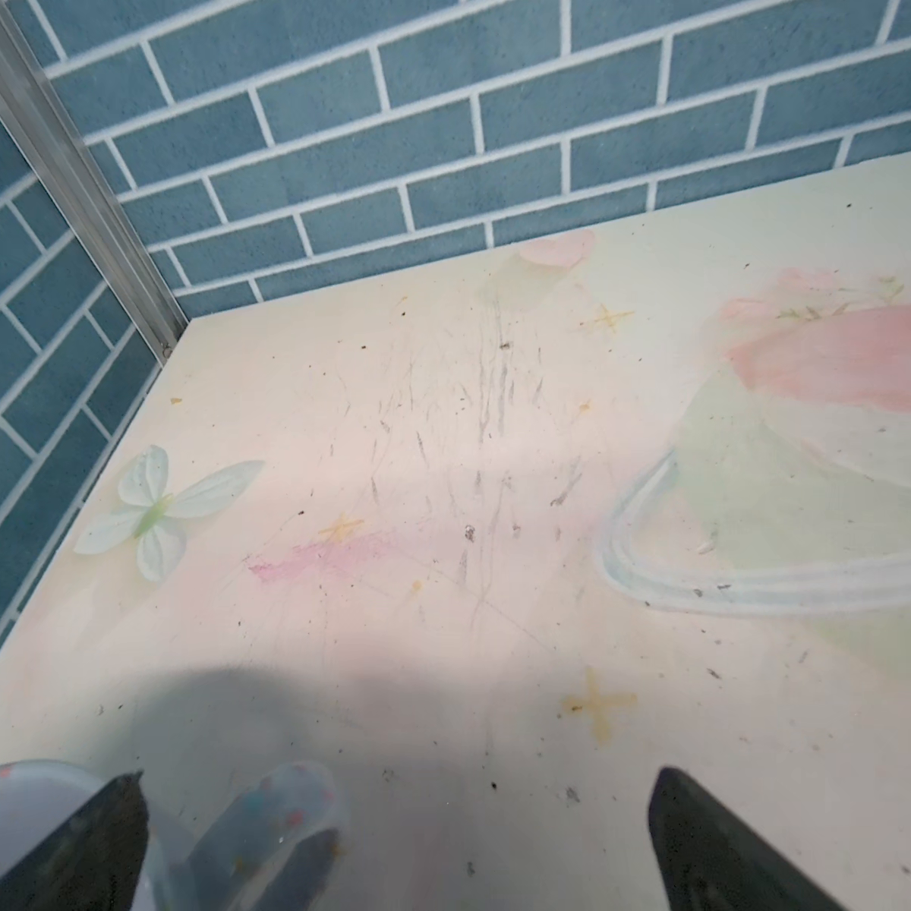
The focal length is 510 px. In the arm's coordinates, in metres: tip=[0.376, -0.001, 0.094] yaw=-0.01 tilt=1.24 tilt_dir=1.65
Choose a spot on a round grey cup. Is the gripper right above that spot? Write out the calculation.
Round grey cup: pixel (0, 829)
Spot straight below the gripper: (462, 868)
Gap right in the picture ≈ -0.113 m
Gap up in the picture ≈ 0.004 m
Picture right, in the arm's axes = (cos(yaw), sin(yaw)) = (cos(-0.01), sin(-0.01)) = (1.000, -0.010)
Picture up, in the arm's axes = (-sin(yaw), cos(yaw)) = (0.010, 1.000)
Move = gap right · picture right + gap up · picture up = -0.113 · (1.000, -0.010) + 0.004 · (0.010, 1.000) = (-0.113, 0.005) m
Target = tip + move = (0.376, -0.001) + (-0.113, 0.005) = (0.263, 0.004) m
Length of the move = √((-0.113)² + 0.005²) = 0.113 m
Lined up (within 0.02 m)? 0.113 ≥ 0.02, so no
